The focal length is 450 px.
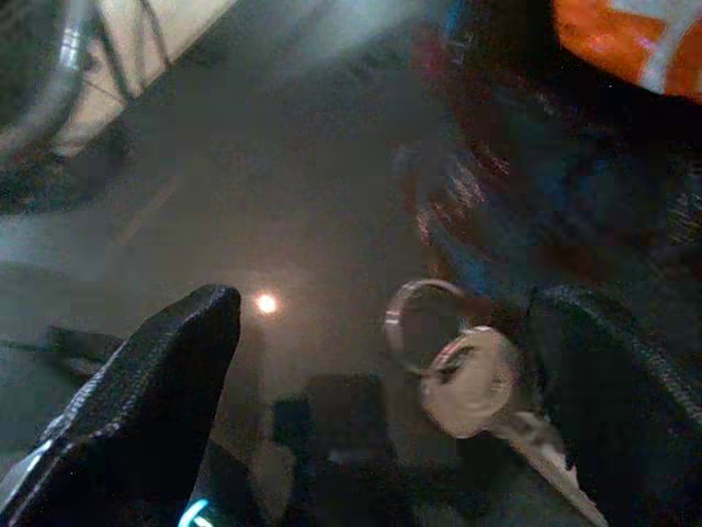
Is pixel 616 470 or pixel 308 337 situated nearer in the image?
pixel 616 470

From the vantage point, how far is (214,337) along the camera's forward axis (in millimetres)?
88

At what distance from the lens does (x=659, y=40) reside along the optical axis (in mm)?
129

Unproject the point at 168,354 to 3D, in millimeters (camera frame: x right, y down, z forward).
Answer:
(-28, 15, 69)

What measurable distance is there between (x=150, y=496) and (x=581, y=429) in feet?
0.239

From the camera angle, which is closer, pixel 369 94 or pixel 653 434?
pixel 653 434

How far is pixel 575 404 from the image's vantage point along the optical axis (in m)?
0.082

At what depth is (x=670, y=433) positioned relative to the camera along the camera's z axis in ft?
0.203

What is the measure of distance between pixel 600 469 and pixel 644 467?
0.010 meters

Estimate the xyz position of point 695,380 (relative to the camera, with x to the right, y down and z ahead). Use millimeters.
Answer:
(50, 17, 64)

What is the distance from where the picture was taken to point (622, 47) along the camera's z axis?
136mm

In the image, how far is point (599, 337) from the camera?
76 millimetres

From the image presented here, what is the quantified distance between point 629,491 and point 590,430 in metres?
0.011

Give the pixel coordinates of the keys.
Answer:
[466, 374]

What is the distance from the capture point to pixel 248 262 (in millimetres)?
176

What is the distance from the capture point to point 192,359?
0.251ft

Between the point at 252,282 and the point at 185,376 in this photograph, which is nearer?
the point at 185,376

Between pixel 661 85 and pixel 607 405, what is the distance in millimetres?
112
